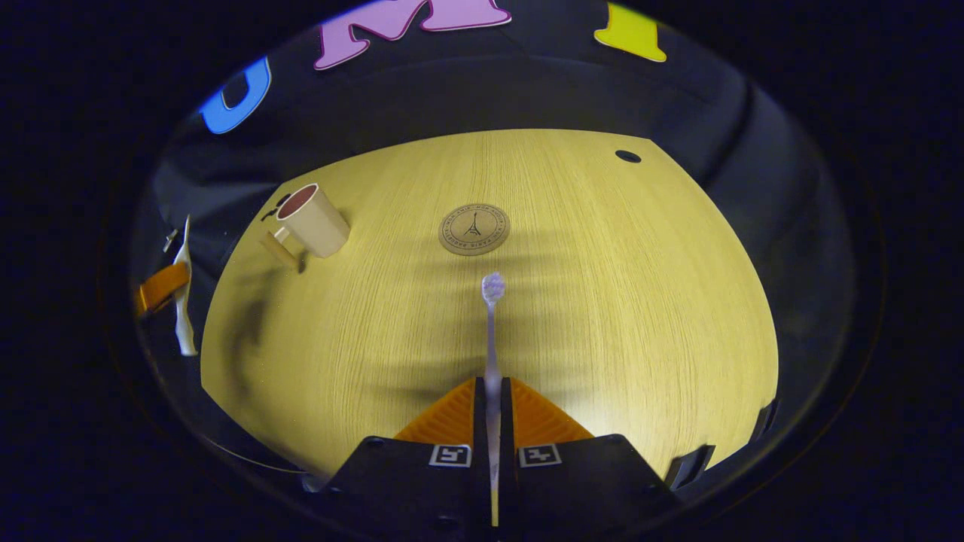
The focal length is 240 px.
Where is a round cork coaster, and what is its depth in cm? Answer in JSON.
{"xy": [473, 230], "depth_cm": 29.5}
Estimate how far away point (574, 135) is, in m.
0.42
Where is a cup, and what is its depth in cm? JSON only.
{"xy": [309, 217], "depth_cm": 24.5}
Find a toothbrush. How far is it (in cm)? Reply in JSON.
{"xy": [497, 288], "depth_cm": 18.4}
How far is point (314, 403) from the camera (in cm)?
19.4
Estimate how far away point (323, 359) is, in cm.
22.4
